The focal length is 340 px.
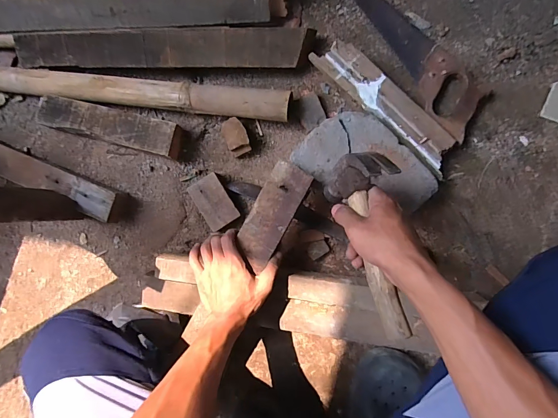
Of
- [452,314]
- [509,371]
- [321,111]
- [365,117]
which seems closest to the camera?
[509,371]

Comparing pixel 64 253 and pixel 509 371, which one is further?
pixel 64 253

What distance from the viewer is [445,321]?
30.2 centimetres

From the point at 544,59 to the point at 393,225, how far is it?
0.459 m

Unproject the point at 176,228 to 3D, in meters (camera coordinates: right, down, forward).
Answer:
(-0.201, 0.039, 0.637)

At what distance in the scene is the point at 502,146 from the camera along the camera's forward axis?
58.4 centimetres

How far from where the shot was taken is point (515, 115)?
57.2cm

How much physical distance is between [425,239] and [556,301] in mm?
276

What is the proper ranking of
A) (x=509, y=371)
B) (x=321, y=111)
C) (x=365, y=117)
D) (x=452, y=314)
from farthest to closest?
(x=321, y=111), (x=365, y=117), (x=452, y=314), (x=509, y=371)

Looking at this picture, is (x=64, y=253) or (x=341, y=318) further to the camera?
(x=64, y=253)

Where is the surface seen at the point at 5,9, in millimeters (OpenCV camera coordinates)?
(-500, -364, 591)

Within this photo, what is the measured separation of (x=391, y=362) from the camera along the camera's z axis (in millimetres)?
541

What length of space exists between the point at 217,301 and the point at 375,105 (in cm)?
39.4

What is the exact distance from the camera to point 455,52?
0.585 meters

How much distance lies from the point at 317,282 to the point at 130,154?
428 millimetres

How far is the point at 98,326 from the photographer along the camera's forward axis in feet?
1.333

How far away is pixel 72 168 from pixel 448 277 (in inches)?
28.74

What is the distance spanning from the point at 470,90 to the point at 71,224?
29.84 inches

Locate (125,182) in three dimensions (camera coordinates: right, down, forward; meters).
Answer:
(-0.303, -0.051, 0.640)

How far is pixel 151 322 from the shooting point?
0.547m

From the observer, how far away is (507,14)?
57.9 centimetres

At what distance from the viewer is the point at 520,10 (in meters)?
0.576

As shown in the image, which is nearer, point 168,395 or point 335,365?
point 168,395
